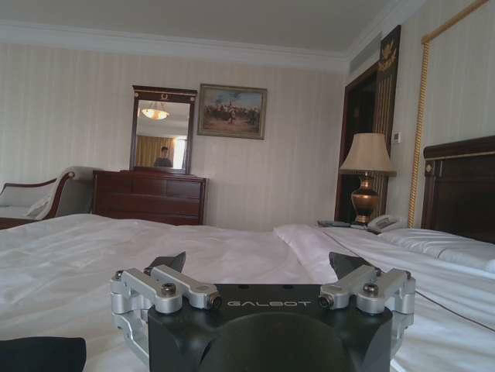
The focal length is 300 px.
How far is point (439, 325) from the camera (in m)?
0.52
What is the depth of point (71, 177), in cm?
283.0
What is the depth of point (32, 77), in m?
3.48
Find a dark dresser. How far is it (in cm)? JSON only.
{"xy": [158, 197], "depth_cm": 312.9}
